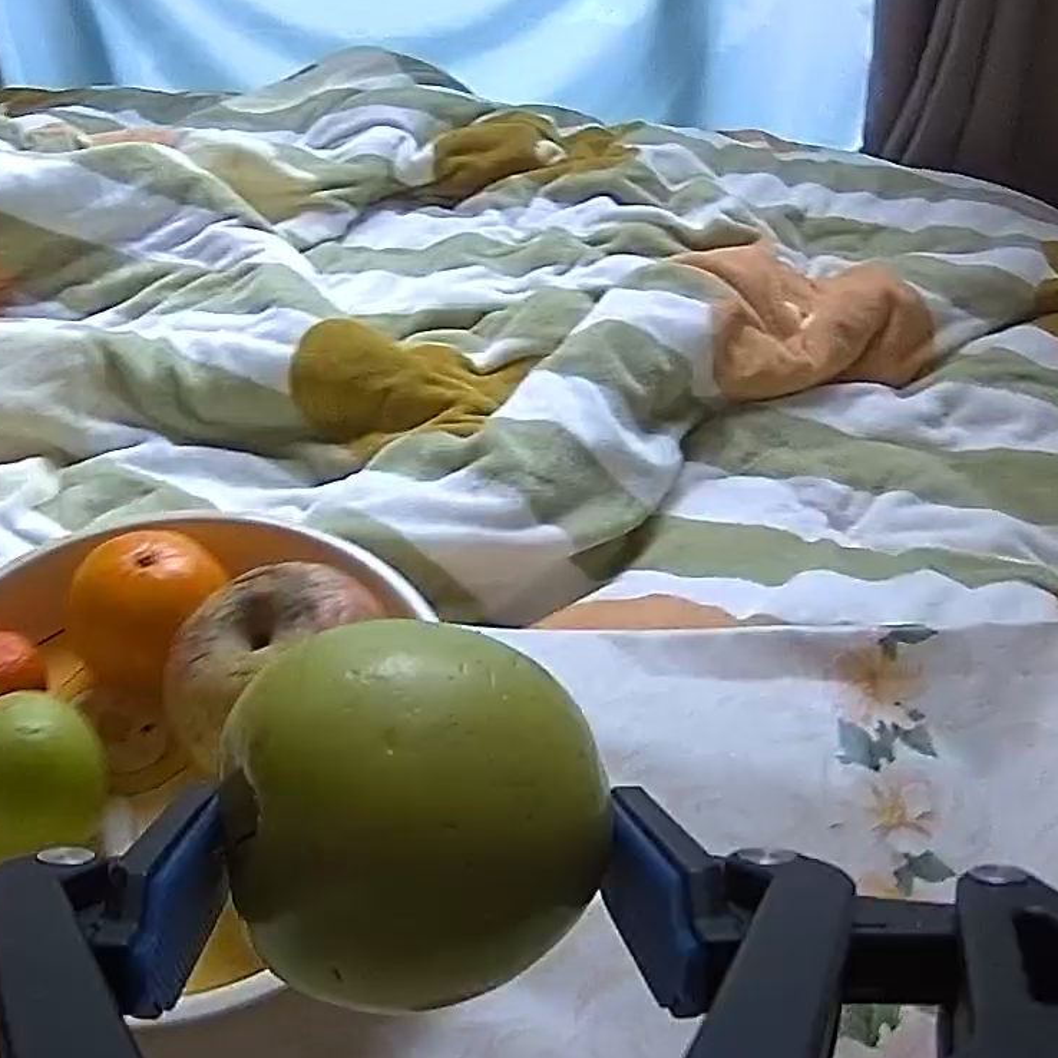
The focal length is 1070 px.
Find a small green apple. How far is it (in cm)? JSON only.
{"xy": [25, 770], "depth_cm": 29.2}
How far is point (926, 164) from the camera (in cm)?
117.8
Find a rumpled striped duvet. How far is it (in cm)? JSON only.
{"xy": [394, 347], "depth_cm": 76.8}
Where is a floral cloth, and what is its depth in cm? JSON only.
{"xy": [825, 734], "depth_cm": 34.1}
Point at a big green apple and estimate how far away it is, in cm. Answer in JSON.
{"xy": [419, 813], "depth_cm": 11.1}
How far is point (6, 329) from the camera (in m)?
0.822
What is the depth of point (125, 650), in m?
0.338
